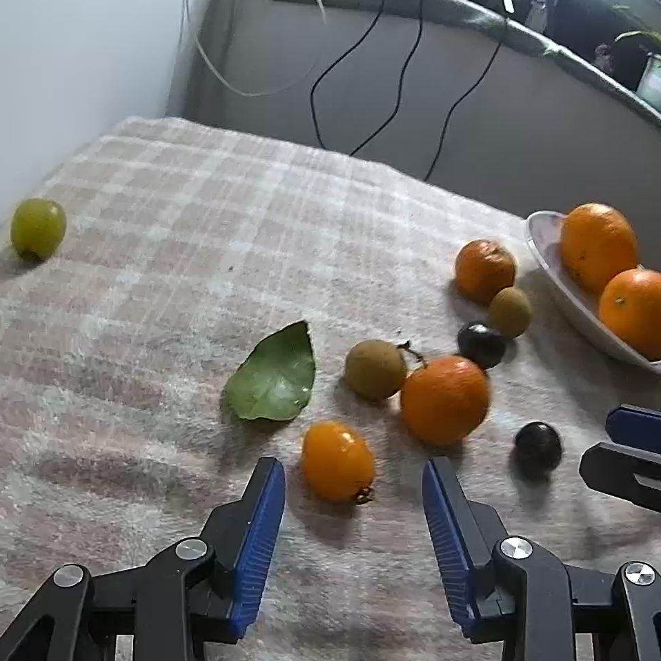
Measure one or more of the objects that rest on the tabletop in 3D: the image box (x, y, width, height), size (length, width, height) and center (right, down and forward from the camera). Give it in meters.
1. dark purple grape: [513, 422, 49, 58]; [0.023, 0.011, 0.018]; [0.091, 0.053, 0.168] m

